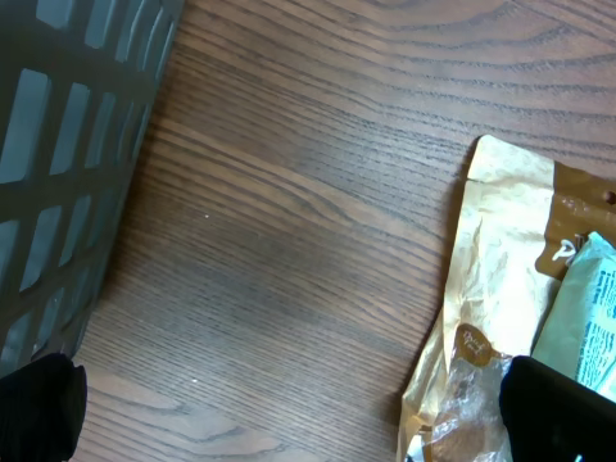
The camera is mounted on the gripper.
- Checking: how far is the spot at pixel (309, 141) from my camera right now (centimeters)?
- 23.3cm.
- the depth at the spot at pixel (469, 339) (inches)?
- 9.0in.
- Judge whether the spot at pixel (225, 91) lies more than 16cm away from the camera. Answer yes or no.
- Yes.
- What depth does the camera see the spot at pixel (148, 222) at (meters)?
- 0.239m.
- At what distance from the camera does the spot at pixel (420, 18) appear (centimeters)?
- 22.3cm.
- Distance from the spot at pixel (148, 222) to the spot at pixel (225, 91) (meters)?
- 0.087m.
